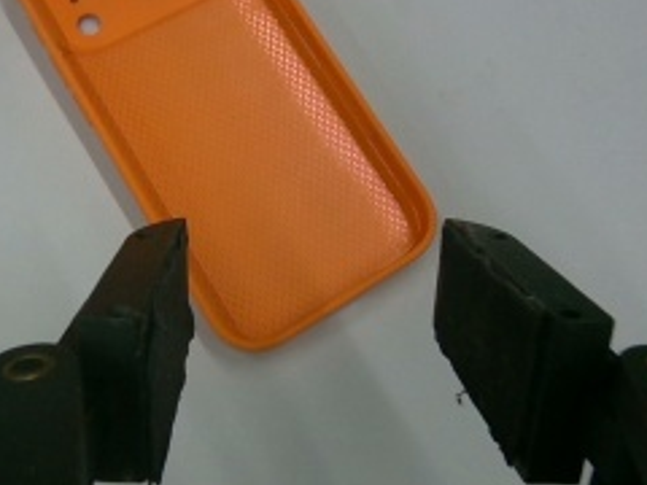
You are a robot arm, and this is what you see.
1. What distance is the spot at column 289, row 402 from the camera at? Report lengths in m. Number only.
0.167
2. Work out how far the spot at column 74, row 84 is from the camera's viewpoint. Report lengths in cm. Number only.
16.7
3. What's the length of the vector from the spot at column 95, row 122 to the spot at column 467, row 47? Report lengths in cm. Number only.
12.5
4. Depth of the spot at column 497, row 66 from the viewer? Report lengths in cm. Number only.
20.3
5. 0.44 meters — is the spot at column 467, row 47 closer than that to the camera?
Yes.
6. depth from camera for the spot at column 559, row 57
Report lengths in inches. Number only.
8.2
